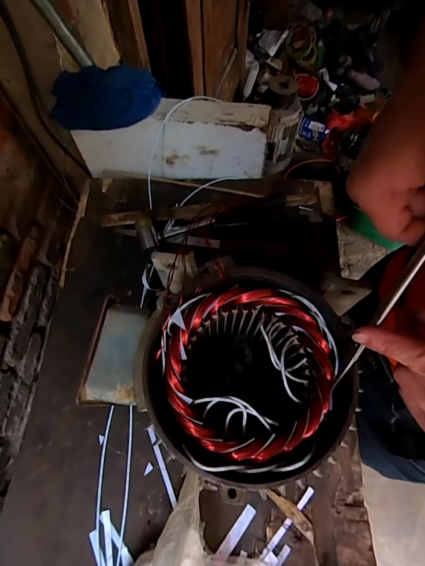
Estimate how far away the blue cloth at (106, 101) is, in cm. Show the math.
Edge pixels: (54, 98), (162, 96)
Actual span ≈ 18.3 cm
Apparent span = √((162 − 54)² + (98 − 96)²) = 108 px
Focal length ≈ 310 px
Distance from the camera = focal length × actual span ÷ apparent span = 310 × 18.3 ÷ 108 = 52.5 cm
